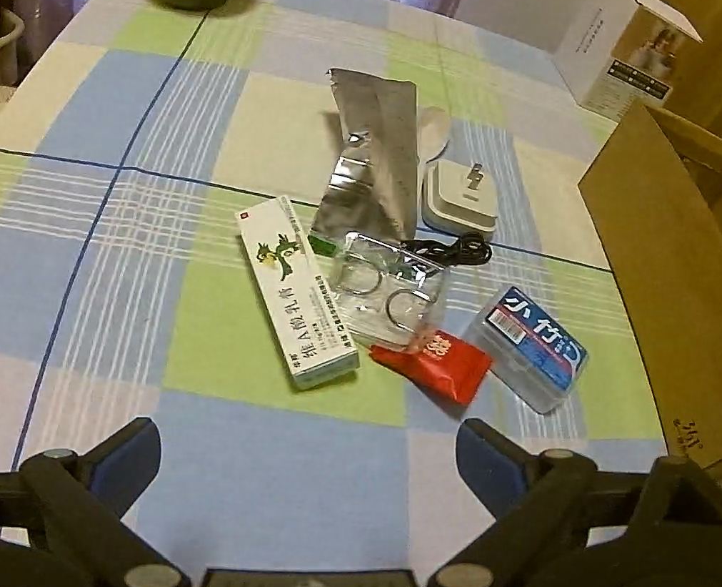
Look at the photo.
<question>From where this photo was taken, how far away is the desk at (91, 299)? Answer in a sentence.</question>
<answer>That's 30.0 cm.</answer>
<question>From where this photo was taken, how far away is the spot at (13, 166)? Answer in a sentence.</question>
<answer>That's 33.6 cm.</answer>
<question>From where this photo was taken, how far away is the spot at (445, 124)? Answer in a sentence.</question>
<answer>That's 49.5 cm.</answer>
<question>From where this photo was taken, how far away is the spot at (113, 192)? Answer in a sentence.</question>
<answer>That's 35.3 cm.</answer>
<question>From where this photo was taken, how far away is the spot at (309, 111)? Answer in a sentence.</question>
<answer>That's 47.2 cm.</answer>
